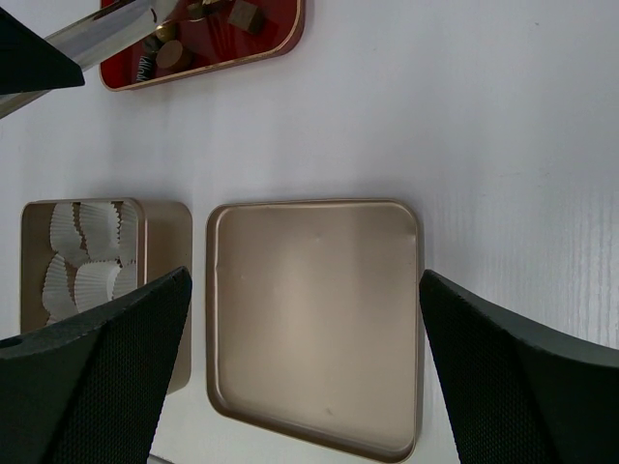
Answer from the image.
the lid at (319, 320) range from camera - 297 millimetres
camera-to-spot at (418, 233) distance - 260 millimetres
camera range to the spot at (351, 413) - 285 millimetres
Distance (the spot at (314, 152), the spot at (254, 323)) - 153 millimetres
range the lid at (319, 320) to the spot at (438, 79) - 195 millimetres
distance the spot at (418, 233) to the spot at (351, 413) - 145 millimetres
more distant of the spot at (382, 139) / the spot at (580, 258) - the spot at (382, 139)
